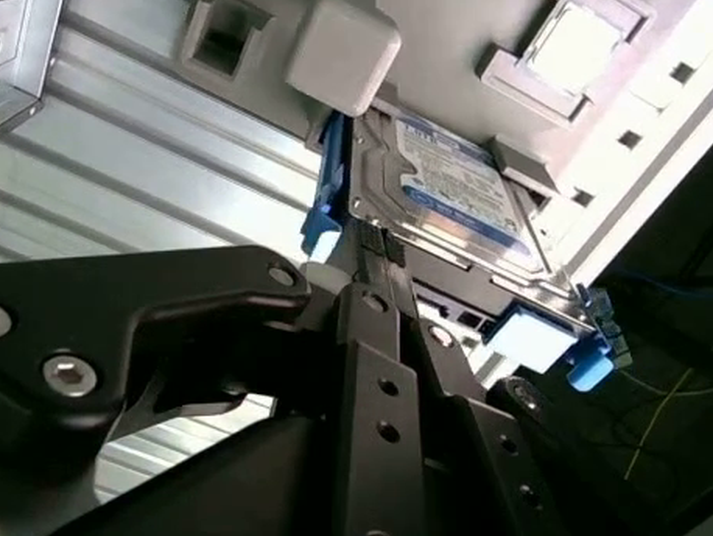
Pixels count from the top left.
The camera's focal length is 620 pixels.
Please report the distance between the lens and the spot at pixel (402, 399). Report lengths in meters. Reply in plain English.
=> Estimated at 0.094 meters.
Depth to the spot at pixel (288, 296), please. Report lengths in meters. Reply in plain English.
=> I'd say 0.115 meters.
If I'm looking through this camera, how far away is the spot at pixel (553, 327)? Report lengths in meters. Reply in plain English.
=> Estimated at 0.219 meters.
